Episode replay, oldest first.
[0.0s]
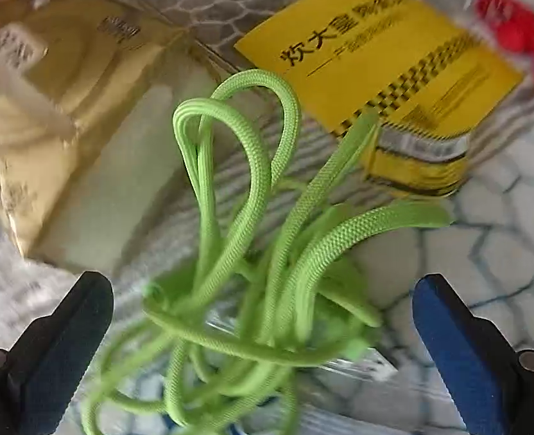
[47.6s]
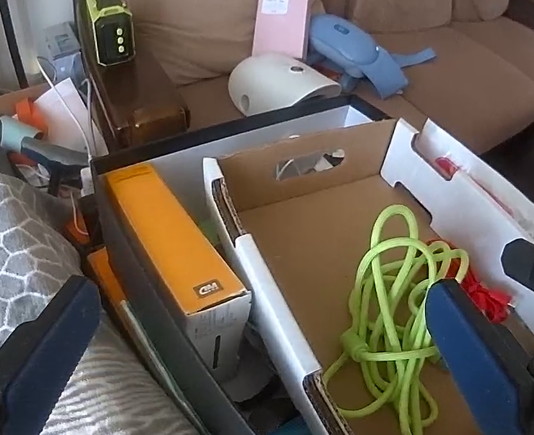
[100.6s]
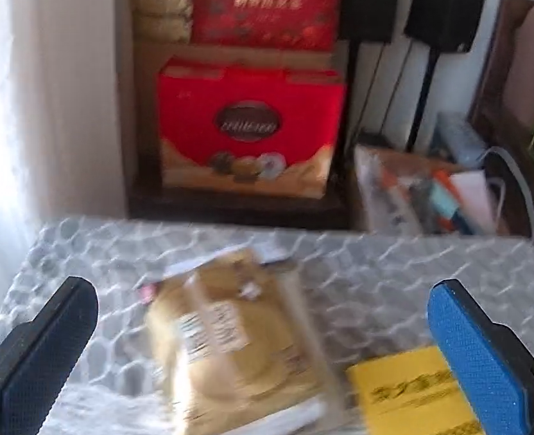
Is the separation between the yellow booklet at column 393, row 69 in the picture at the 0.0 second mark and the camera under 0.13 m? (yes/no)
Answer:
No
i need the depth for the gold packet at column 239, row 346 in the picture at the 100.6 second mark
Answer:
Around 0.231 m
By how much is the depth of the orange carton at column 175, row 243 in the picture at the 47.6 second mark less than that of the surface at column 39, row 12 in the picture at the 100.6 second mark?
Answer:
0.127 m
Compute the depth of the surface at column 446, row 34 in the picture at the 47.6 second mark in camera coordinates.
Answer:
Around 1.170 m
